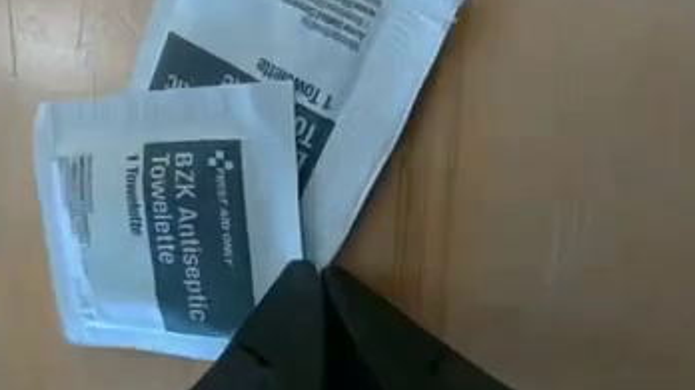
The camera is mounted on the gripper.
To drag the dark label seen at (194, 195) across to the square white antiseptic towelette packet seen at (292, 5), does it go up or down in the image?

up

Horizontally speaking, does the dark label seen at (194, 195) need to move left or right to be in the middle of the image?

right

